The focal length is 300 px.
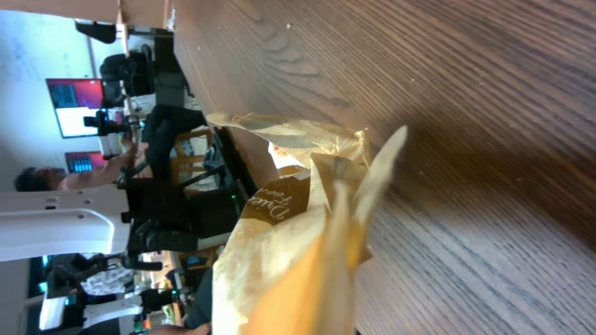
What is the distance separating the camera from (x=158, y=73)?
342.4cm

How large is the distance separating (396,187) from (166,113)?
7.683 ft

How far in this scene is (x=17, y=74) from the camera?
305.4 cm

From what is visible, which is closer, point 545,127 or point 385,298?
point 545,127

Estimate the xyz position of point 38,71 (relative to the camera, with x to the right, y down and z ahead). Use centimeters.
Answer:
(-268.4, -99.6, 312.7)

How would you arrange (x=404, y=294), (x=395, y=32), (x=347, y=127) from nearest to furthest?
(x=395, y=32)
(x=404, y=294)
(x=347, y=127)

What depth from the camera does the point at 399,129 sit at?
0.203 metres

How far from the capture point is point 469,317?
17.8cm

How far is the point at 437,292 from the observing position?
0.642 feet

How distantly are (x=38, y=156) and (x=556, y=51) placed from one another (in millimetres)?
4222

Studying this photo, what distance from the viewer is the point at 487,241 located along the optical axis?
0.539ft

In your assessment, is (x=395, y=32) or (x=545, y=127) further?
(x=395, y=32)

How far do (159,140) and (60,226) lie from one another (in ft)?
6.897

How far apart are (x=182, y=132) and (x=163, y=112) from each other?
0.659 ft

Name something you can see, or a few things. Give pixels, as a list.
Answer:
- gold packet (290, 251)

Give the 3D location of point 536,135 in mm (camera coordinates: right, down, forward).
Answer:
(113, -14, 140)

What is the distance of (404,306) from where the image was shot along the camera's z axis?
0.221 meters

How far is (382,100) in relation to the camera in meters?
0.217
